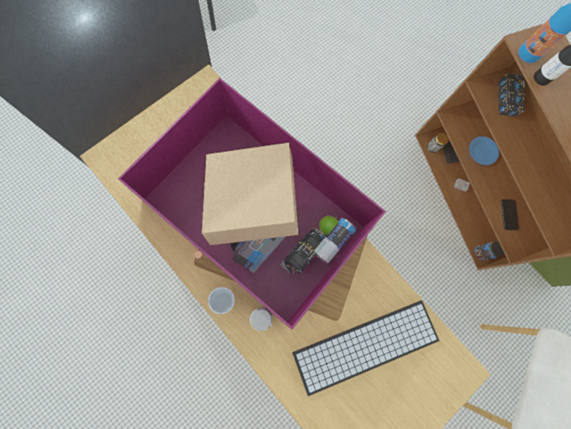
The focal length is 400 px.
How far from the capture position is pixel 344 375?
116.4cm

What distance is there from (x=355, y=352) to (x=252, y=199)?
561 millimetres

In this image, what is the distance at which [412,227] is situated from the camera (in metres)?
2.088

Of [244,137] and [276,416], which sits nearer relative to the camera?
[244,137]

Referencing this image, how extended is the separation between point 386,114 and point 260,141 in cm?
117.0

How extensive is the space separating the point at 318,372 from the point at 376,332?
8.25 inches

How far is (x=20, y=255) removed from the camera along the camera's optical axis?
193.1cm

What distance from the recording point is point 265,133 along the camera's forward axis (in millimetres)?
1215

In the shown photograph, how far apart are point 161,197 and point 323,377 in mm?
740

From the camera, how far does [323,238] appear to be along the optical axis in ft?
3.869

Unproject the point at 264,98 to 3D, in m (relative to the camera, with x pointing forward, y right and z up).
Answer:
(2.199, -0.117, 0.643)

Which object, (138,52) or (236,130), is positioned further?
(236,130)

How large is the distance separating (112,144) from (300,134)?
1.106 meters

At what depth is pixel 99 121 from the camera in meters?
1.206

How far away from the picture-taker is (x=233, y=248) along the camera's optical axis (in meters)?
1.223

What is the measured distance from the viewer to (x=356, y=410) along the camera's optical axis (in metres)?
1.158

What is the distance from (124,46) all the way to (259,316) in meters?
0.795

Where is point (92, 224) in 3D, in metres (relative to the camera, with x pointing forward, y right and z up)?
(1.986, -0.970, -0.052)

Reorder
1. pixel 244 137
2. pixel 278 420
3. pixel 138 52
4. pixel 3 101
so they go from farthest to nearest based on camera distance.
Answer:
pixel 3 101, pixel 278 420, pixel 244 137, pixel 138 52

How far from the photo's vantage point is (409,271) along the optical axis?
2.035 m

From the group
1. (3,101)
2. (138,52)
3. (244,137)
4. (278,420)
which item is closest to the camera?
(138,52)

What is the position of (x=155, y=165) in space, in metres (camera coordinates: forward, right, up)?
(1.158, -0.380, 0.143)
